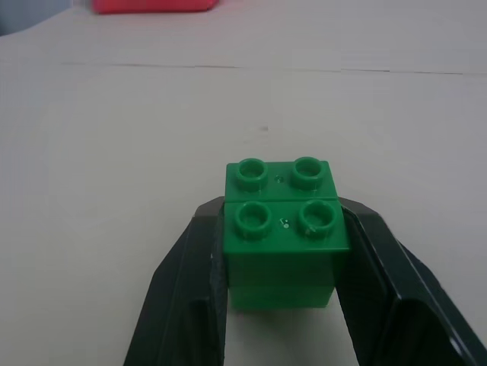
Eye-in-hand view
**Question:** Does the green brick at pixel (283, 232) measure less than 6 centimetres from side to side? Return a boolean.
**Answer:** True

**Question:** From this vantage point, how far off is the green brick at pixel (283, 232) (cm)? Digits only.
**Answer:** 7.5

